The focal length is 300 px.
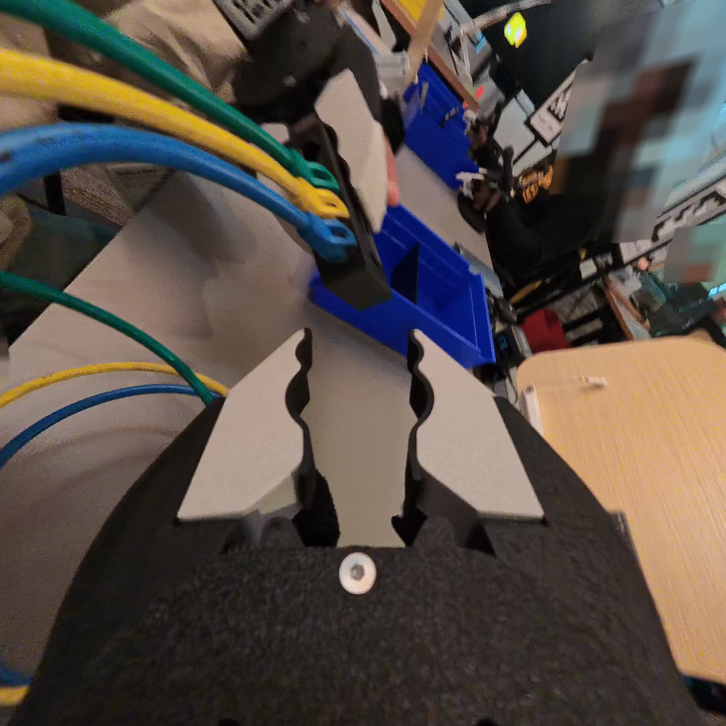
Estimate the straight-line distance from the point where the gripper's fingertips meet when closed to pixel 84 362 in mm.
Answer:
250

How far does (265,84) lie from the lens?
0.183 m

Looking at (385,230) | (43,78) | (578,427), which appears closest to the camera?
(43,78)

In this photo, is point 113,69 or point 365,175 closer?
point 365,175

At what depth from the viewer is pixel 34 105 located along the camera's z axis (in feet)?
0.802

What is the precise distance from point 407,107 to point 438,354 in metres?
1.269

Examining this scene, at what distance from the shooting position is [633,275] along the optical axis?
2665 mm

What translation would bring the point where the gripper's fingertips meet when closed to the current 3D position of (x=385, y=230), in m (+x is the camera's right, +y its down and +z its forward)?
(0.040, -0.218, 0.382)

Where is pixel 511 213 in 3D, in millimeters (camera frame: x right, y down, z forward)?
(526, -531, 1079)

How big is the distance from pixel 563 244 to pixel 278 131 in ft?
4.130

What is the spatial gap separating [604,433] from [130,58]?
490 mm

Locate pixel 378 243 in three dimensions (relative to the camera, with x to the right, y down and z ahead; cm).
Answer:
(2.8, -21.7, 55.2)

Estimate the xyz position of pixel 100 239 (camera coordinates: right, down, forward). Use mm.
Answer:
(-328, -154, 381)

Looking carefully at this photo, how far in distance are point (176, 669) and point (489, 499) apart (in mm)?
58

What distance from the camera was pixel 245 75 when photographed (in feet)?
0.622

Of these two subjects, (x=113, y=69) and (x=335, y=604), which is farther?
(x=113, y=69)

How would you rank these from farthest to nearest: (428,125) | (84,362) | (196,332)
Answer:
1. (428,125)
2. (196,332)
3. (84,362)

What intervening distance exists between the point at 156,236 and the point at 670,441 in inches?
24.40

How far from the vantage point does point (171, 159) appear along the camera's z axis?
0.072 meters

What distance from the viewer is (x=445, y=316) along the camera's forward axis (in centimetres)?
61.9

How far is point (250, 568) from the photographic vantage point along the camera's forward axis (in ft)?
0.164

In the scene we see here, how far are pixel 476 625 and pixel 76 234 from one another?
51.3 cm

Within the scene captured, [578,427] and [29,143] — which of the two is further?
[578,427]

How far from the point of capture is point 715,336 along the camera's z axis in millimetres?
1997

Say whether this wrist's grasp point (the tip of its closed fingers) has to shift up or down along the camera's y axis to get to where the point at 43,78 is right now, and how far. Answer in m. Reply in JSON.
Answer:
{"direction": "up", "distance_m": 0.038}

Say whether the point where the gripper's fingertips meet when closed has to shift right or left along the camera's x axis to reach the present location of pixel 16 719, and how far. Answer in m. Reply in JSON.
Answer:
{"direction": "left", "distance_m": 0.044}

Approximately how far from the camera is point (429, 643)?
4.2 centimetres
